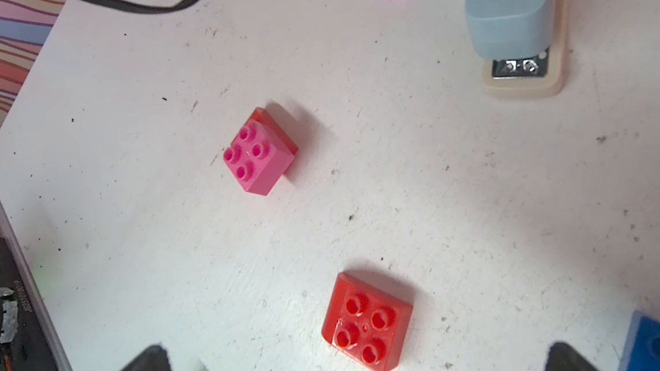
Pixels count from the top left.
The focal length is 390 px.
Judging by the image, how wide do you think the red brick is? Use inches. Roughly is fine. Write numbers in words.
Two inches.
